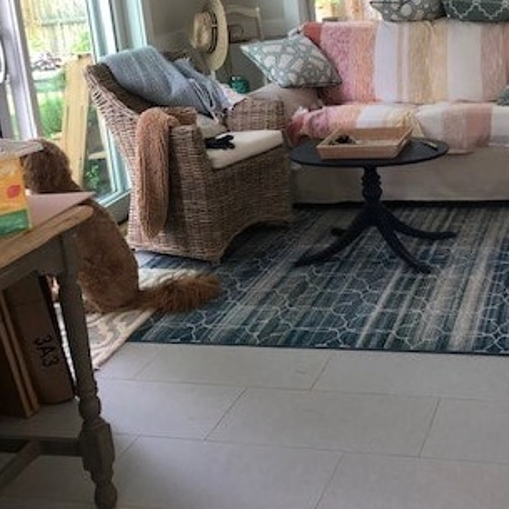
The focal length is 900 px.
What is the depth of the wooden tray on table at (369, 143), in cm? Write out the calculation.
Endpoints: (317, 145), (407, 142)
Real size ≈ 37.0 cm
Apparent size = √((407 − 317)² + (145 − 142)²) = 90 px
Distance from the camera = focal length × real size ÷ apparent size = 900 × 37.0 ÷ 90 = 370.0 cm
